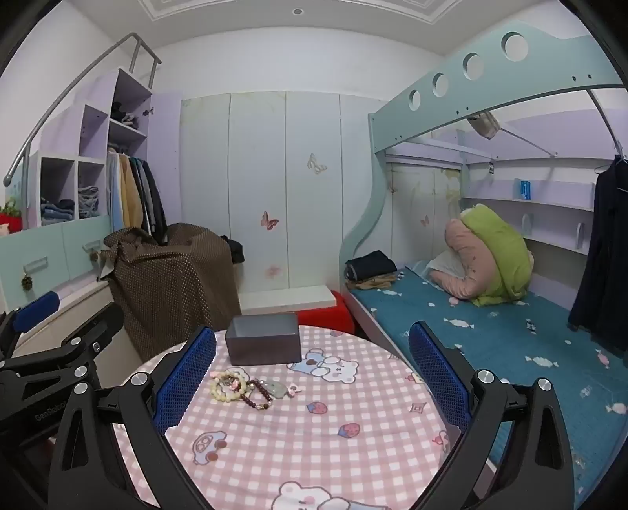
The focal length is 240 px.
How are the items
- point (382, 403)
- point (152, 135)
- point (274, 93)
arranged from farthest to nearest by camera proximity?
point (274, 93) → point (152, 135) → point (382, 403)

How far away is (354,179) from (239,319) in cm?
147.8

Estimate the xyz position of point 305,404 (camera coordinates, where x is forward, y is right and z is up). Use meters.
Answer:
(0.340, -0.007, -0.229)

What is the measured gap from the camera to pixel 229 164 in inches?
60.69

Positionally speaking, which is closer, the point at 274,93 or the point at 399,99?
the point at 399,99

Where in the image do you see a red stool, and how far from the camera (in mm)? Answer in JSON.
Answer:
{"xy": [326, 314], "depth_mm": 1504}

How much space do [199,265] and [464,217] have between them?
158.6 cm

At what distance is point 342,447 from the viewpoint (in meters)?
0.250

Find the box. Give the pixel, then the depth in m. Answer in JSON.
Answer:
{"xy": [263, 343], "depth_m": 0.433}

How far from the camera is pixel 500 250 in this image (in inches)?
43.56

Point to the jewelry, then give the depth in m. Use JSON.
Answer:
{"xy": [247, 388], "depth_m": 0.375}

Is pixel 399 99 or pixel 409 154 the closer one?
pixel 399 99

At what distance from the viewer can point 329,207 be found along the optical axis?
1.721 meters

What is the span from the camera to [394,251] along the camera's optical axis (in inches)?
73.26

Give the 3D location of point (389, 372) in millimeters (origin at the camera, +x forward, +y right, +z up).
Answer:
(398, 146, -206)

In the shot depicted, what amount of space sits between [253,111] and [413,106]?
3.564ft

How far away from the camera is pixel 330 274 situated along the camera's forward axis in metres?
1.838

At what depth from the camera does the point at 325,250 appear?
1.792 metres

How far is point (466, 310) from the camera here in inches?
45.13

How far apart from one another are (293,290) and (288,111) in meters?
1.324
